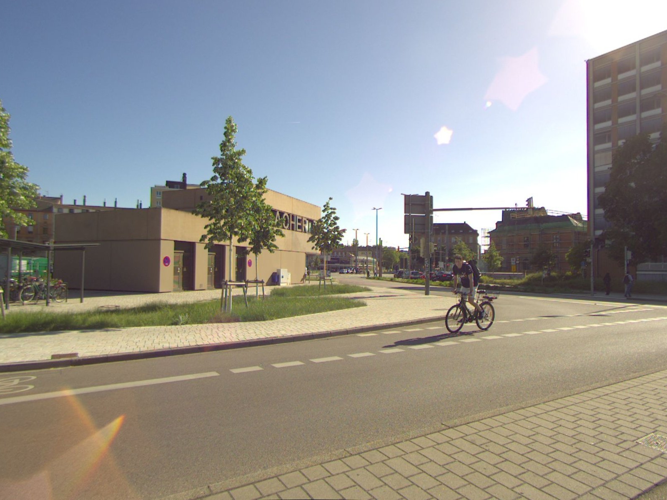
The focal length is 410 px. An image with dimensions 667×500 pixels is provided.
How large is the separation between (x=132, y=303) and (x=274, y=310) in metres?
7.62

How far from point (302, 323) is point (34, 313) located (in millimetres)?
6955

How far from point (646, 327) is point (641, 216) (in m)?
43.1

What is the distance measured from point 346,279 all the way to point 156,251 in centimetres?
1505

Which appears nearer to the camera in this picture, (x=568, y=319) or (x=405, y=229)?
(x=568, y=319)

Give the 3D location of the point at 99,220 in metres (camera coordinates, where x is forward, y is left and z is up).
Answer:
(23.82, 14.00, 1.71)

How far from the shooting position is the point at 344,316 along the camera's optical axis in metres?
11.5

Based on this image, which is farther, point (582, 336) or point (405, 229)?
point (405, 229)

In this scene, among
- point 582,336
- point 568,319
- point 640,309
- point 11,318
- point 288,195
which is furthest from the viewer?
point 288,195

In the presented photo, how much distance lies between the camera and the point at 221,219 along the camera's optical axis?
12916 millimetres

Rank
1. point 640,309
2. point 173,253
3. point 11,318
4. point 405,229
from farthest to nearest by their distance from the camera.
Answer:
point 405,229, point 173,253, point 640,309, point 11,318

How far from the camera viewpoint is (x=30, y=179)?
1053cm

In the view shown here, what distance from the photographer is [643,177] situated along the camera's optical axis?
44.4 metres

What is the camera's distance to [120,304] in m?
15.5

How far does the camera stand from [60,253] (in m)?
25.0

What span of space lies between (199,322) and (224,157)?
5031 mm

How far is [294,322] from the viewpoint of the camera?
10.1 m

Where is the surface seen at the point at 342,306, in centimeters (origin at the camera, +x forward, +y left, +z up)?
(1480, -30, -196)

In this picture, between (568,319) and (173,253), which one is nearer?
(568,319)

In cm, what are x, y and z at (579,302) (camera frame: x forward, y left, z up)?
(1768, -1026, -212)

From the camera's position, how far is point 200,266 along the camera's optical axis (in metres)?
25.2

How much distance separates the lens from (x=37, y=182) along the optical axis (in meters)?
10.8

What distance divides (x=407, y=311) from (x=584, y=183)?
77.0 meters
